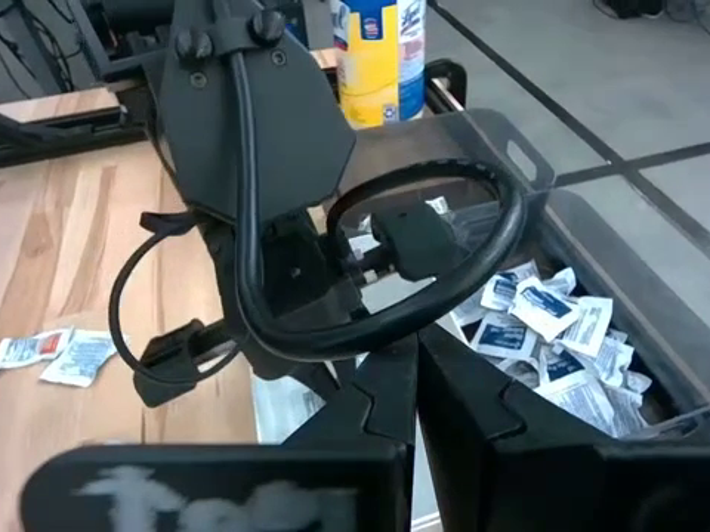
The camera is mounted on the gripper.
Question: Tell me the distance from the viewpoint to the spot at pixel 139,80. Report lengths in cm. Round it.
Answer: Its depth is about 19 cm.

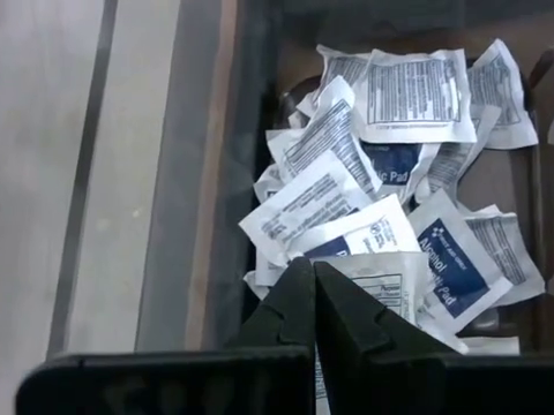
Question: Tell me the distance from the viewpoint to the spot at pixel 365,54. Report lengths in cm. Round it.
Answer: Its depth is about 17 cm.

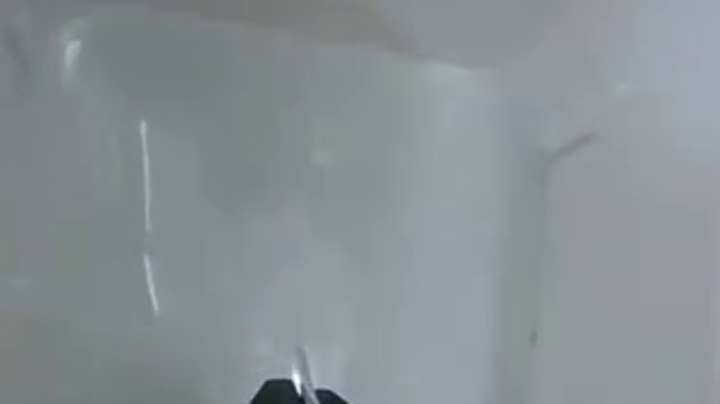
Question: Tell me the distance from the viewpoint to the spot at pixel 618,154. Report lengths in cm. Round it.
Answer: Its depth is about 16 cm.

